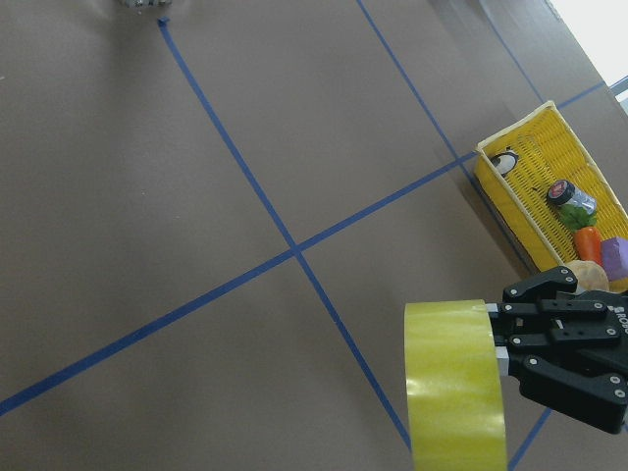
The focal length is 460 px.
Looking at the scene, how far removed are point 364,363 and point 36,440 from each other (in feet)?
1.123

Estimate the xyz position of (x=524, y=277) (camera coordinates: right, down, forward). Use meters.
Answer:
(0.355, 0.067, 0.768)

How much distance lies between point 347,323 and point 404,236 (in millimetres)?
173

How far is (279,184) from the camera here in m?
0.589

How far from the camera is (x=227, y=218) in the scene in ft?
1.757

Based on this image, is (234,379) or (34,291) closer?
(34,291)

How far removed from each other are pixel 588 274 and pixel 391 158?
0.383 m

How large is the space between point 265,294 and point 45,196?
24.6 centimetres

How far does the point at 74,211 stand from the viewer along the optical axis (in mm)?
455

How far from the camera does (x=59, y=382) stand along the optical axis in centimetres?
39.7

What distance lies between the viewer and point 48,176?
45.5 cm

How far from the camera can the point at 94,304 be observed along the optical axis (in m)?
0.434

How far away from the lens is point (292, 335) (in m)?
0.523

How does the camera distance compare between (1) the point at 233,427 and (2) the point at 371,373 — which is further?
(2) the point at 371,373

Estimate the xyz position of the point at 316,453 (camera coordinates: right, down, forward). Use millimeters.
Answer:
(3, 231, 486)

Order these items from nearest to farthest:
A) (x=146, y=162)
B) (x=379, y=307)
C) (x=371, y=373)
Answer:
(x=146, y=162) < (x=371, y=373) < (x=379, y=307)

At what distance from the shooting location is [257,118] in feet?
2.009

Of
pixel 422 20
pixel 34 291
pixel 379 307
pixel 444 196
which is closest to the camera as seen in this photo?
pixel 34 291

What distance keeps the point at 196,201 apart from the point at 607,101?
1202 millimetres

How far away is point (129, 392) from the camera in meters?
0.421

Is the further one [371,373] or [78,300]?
[371,373]

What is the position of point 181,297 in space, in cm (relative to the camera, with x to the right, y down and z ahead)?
(-13.9, 6.3, 47.6)

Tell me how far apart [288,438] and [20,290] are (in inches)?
11.66
